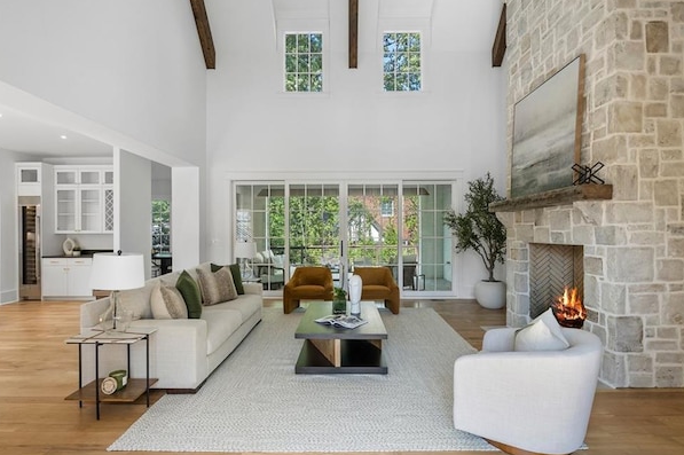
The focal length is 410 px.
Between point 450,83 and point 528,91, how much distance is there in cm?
260

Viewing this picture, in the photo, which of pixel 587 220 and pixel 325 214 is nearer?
pixel 587 220

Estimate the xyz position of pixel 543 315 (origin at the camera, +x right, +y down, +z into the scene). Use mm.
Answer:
(1247, 545, 2503)

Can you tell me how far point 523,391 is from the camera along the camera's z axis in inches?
87.6

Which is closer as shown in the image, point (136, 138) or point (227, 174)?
point (136, 138)

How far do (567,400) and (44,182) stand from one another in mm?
8505

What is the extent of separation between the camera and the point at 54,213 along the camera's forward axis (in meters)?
7.53

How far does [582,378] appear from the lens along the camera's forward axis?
217 cm

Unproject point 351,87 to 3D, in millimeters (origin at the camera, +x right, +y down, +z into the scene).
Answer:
(162, -2483, 7202)

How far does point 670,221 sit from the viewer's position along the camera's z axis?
3.31 m

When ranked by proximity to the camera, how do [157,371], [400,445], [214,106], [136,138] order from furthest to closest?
[214,106] > [136,138] > [157,371] > [400,445]

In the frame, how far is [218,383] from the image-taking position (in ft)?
11.0

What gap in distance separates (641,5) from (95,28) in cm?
482

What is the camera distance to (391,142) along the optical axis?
23.6 feet

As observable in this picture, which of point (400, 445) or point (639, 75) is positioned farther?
point (639, 75)

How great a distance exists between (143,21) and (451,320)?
5.44 metres

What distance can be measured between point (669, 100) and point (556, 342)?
2.46 metres

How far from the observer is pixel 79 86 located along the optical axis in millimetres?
3636

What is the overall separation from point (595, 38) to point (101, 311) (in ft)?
15.7

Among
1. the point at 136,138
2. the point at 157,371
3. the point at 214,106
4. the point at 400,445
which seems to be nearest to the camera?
the point at 400,445

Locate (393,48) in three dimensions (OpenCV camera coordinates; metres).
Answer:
(0.93, -3.21, 7.29)

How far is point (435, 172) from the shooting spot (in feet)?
23.5

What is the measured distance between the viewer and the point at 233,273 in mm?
5239
